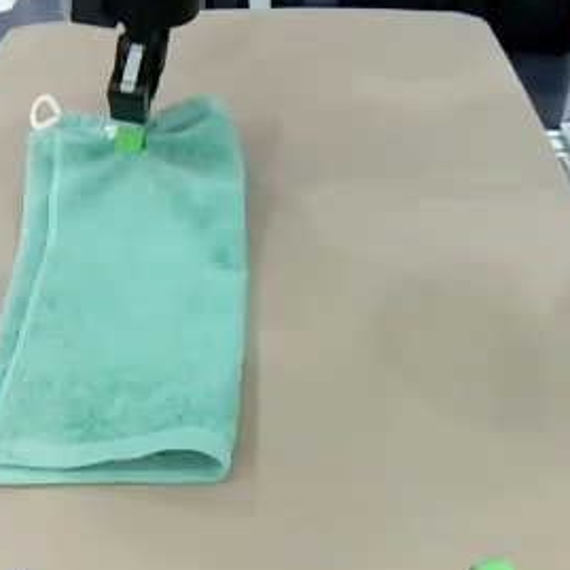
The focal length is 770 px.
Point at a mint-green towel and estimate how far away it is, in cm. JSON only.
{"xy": [111, 384], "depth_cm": 50.8}
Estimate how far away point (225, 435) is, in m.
0.48
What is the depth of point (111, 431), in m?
0.48
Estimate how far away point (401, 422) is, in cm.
48.5
